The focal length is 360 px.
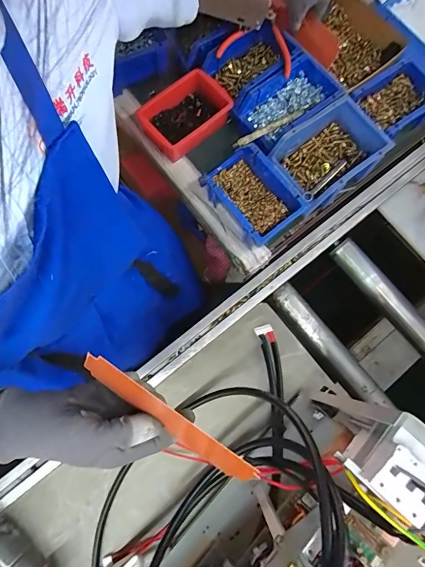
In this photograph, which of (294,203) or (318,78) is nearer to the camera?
(294,203)

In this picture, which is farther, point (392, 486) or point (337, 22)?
point (337, 22)

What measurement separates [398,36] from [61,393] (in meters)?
0.803

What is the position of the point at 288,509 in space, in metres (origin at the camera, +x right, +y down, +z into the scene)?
(0.090, 0.266, 0.424)

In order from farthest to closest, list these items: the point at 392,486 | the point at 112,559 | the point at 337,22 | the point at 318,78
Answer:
the point at 337,22 > the point at 318,78 > the point at 112,559 > the point at 392,486

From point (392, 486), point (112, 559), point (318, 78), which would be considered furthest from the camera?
point (318, 78)

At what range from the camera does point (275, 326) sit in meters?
0.612

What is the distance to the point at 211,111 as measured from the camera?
2.106 feet

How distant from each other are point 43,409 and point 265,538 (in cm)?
28.8

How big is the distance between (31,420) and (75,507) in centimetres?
32.7

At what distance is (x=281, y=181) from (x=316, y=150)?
0.404 ft

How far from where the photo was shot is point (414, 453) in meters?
0.316

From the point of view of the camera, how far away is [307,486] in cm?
41.8

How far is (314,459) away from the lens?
35.9 centimetres

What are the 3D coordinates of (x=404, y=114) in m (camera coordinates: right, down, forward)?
(0.347, -0.306, 0.651)

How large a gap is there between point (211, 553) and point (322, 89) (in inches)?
30.07

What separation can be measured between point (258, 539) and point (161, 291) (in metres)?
0.350

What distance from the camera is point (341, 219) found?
669mm

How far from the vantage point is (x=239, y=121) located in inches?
24.89

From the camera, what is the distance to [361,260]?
65.4cm

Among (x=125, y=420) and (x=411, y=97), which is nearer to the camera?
(x=125, y=420)

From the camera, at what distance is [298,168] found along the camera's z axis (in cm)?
62.7

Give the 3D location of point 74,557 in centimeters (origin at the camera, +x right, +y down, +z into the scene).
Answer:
(-20.2, 40.1, 52.7)
